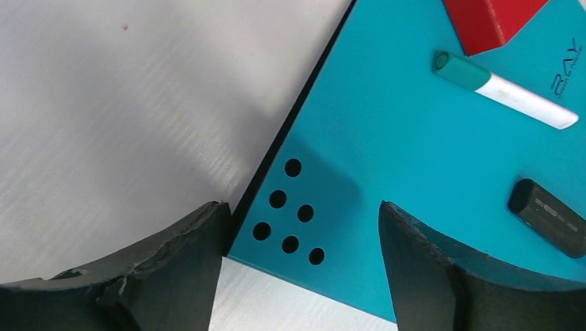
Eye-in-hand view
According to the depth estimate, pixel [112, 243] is 14.4 centimeters from the camera.
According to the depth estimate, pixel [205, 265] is 11.8 centimeters from the camera.
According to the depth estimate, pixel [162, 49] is 14.1 centimeters from the camera.
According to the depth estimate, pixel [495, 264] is 8.0 centimeters from the camera.
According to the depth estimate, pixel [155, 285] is 8.0 centimeters from the camera.
